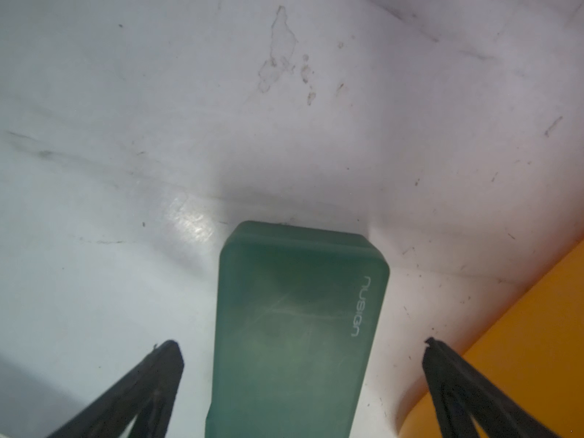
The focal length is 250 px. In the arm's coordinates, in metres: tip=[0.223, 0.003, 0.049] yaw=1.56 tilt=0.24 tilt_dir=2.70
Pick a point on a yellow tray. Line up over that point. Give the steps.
Yellow tray: at (568, 303)
Going straight down, the gripper lands at: (304, 330)
Offset right in the picture: about 0.121 m
Offset up in the picture: about 0.009 m
Picture right, in the arm's axes = (cos(yaw), sin(yaw)) = (cos(1.56), sin(1.56)) = (0.011, 1.000)
Picture up, in the arm's axes = (-sin(yaw), cos(yaw)) = (-1.000, 0.011)
Move = offset right * picture right + offset up * picture up = 0.121 * (0.011, 1.000) + 0.009 * (-1.000, 0.011) = (-0.008, 0.121) m
Goal = tip + move = (0.223, 0.003) + (-0.008, 0.121) = (0.215, 0.124) m
Distance to move = sqrt((-0.008)^2 + 0.121^2) = 0.121 m
Lined up before the move (within 0.02 m)? 0.121 >= 0.02, so no
